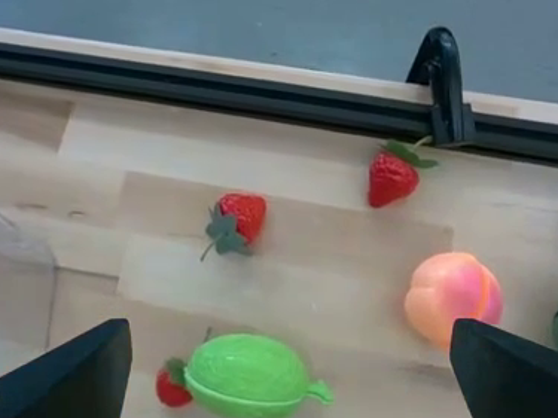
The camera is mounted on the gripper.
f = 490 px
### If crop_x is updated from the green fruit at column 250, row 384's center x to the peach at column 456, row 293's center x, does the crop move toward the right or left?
Right

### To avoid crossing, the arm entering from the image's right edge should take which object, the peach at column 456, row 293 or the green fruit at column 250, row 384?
The peach

